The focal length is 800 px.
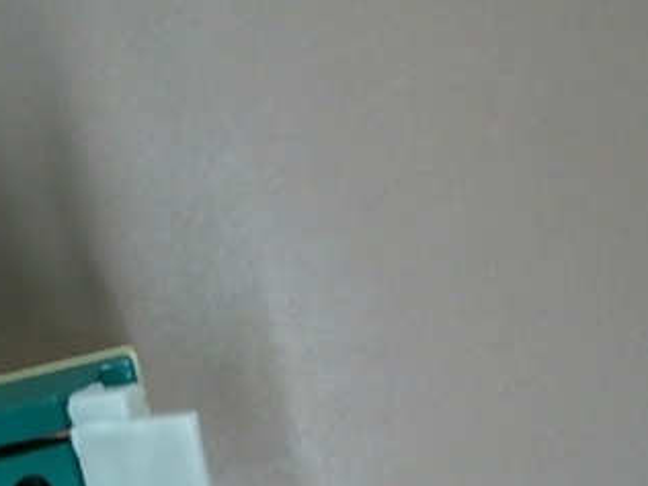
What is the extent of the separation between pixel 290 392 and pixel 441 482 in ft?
0.188

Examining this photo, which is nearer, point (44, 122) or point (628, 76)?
point (44, 122)

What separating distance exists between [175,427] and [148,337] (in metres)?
0.060

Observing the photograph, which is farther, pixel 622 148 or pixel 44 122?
pixel 622 148

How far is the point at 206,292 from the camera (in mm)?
227

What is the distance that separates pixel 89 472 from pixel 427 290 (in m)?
0.121

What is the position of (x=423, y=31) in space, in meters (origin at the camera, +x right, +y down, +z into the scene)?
(0.029, -0.063, 0.247)

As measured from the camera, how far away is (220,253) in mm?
229

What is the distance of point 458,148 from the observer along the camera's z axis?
25.0 cm

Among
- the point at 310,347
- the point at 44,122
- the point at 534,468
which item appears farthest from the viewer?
the point at 534,468

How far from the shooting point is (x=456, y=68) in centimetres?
25.0

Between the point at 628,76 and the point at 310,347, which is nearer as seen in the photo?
the point at 310,347

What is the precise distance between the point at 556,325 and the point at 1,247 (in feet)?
0.560

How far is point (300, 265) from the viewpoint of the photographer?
23.5 centimetres

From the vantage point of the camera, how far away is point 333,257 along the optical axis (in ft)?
0.781

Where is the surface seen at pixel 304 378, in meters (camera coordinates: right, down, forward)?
(-0.006, 0.040, 0.235)

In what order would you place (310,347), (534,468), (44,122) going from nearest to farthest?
(44,122), (310,347), (534,468)

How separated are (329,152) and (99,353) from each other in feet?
0.291

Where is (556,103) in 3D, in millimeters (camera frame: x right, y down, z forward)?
(72, -43, 260)

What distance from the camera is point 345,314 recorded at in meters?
0.239

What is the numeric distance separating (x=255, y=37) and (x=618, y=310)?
0.144 meters

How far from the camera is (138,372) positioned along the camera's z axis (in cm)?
20.8

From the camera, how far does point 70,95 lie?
0.713 feet
